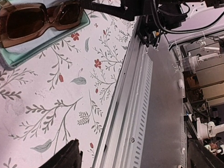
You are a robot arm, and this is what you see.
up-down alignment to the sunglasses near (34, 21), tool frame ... Up 7.6 cm
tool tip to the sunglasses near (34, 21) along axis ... 9.3 cm
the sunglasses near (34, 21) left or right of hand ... Left
